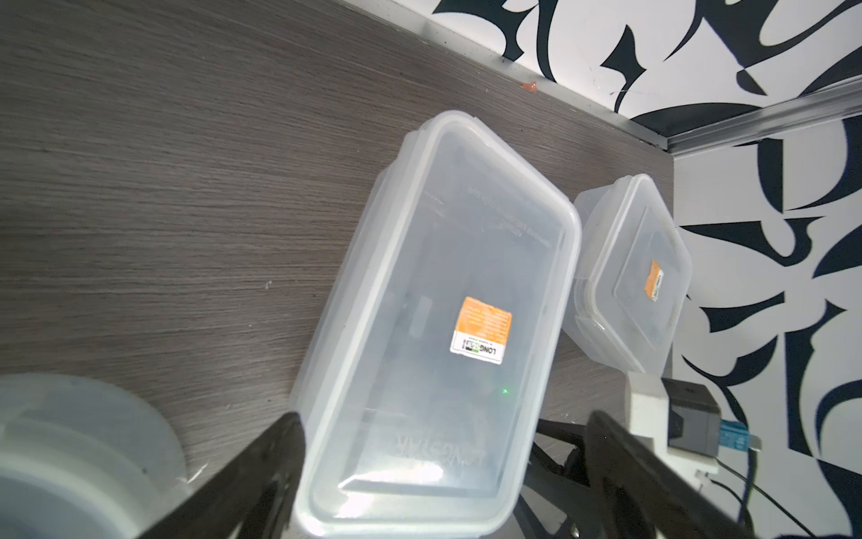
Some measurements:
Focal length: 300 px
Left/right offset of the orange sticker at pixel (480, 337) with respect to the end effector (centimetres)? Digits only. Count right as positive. 2.5
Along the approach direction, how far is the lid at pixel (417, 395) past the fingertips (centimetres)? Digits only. 5.3
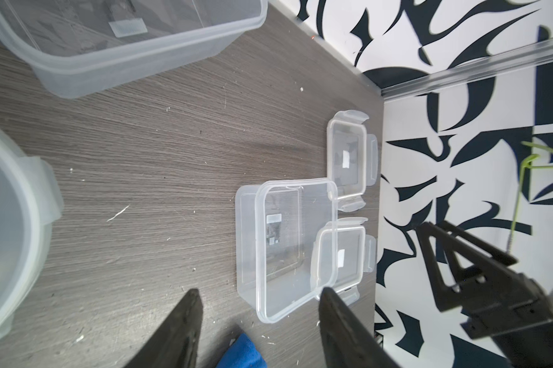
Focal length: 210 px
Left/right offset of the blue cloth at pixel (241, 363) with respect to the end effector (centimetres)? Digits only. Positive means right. -2.0
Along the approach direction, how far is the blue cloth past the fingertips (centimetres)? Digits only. 8.8
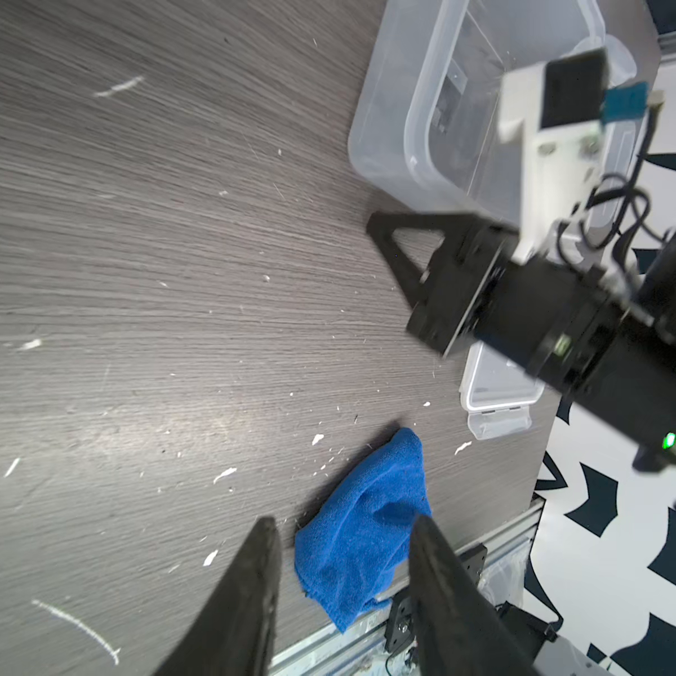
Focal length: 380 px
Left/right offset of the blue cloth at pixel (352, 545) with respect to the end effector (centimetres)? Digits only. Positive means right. 1.5
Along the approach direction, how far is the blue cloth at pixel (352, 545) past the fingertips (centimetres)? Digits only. 14.6
